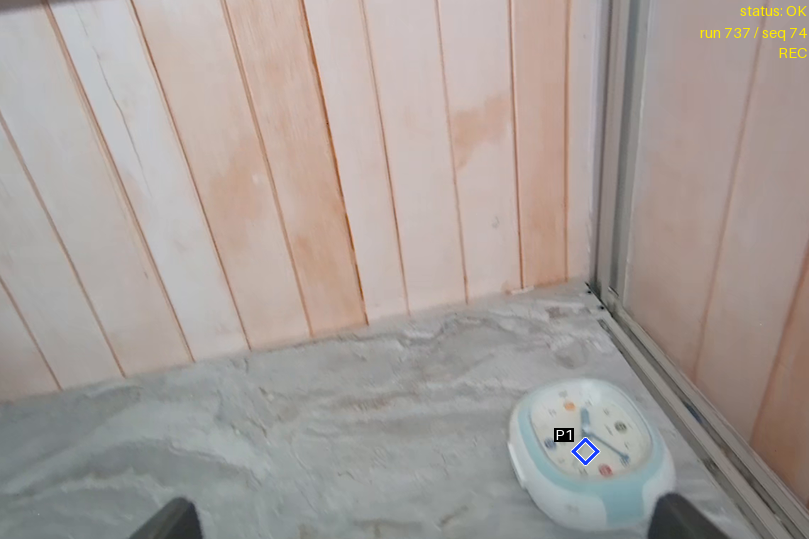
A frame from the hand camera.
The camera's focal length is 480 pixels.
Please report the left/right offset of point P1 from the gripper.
Right 110mm.

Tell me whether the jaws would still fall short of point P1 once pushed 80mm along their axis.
Yes.

